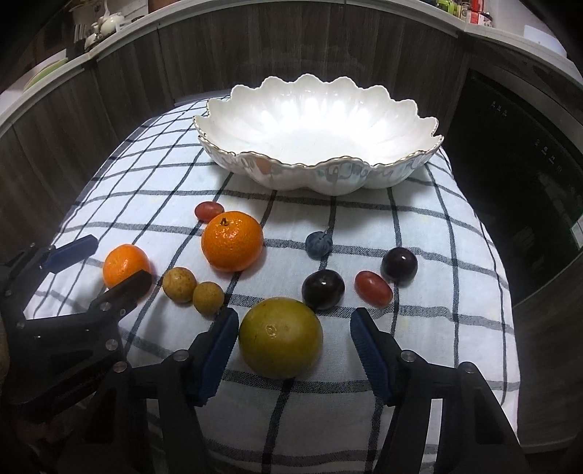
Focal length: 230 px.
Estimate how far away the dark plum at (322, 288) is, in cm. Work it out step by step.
Physical size ≈ 2.5 cm
Edge pixels: (314, 272), (332, 307)
Size in the image = √((332 - 314)² + (307 - 272)²) = 39 px
Depth = focal length × physical size / size in the image = 230 × 2.5 / 39 = 14.7 cm
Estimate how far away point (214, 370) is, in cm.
7.4
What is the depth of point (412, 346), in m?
0.129
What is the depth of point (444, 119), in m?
0.549
